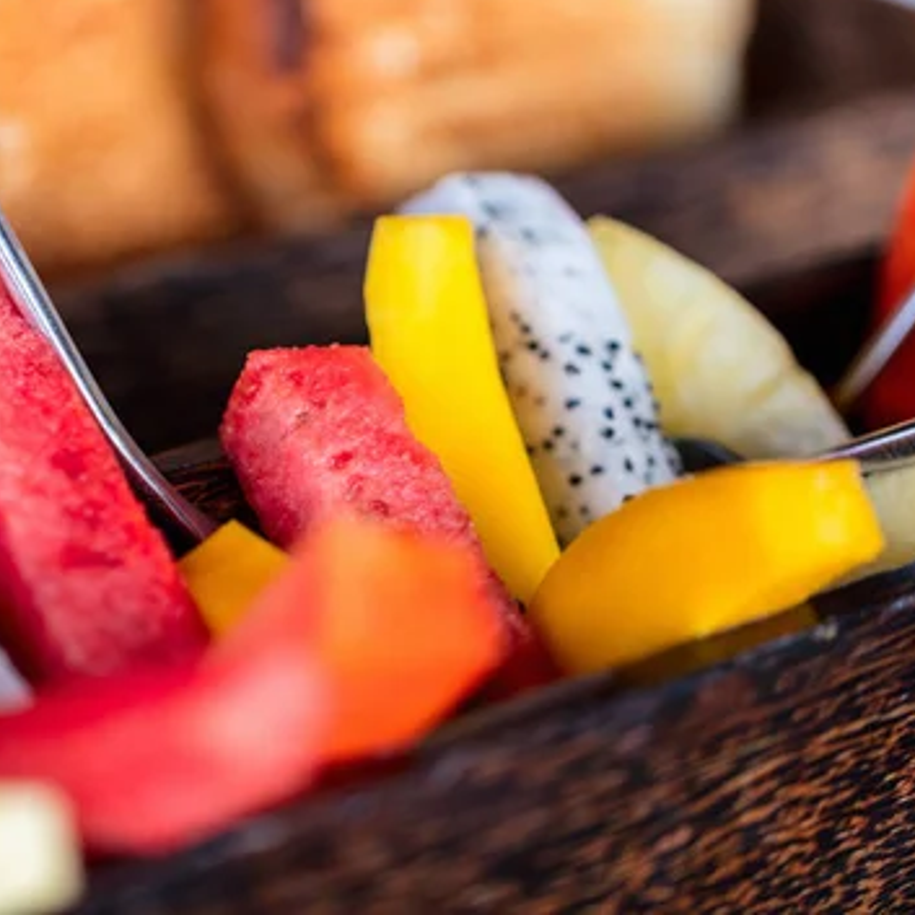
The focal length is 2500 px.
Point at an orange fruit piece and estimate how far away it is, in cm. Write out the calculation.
Location: (382, 628)
Edge pixels: (270, 584), (488, 675)
Size in pixels = sqrt((488 - 270)**2 + (675 - 584)**2) = 236 px
Real size ~ 2.5 cm
Distance = focal length * real size / size in pixels = 2500 * 2.5 / 236 = 26.5 cm
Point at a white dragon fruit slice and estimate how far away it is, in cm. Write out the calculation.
Location: (561, 346)
Edge pixels: (491, 174), (620, 504)
Size in pixels = sqrt((620 - 491)**2 + (504 - 174)**2) = 354 px
Real size ~ 5.0 cm
Distance = focal length * real size / size in pixels = 2500 * 5.0 / 354 = 35.3 cm
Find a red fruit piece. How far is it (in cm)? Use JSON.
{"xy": [151, 747], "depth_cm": 25.7}
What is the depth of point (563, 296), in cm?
35.7
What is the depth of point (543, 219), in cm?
36.5
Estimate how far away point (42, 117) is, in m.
0.450
